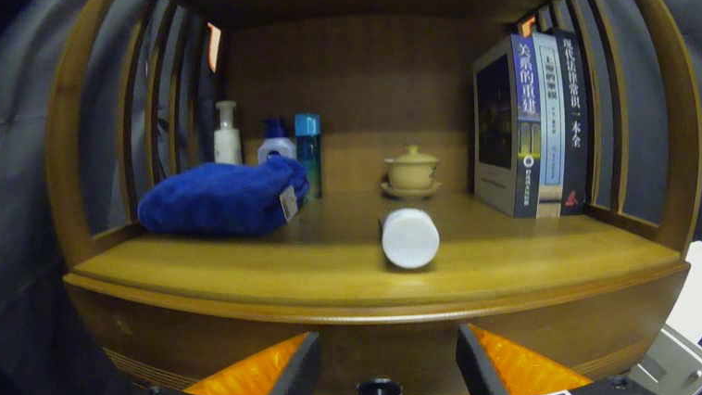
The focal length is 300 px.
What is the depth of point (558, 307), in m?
0.164
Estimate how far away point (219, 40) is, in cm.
40.6
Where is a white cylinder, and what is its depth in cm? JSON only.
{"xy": [407, 225], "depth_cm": 19.8}
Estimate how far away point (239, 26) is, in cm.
41.8
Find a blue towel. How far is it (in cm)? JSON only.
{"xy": [214, 200], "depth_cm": 26.3}
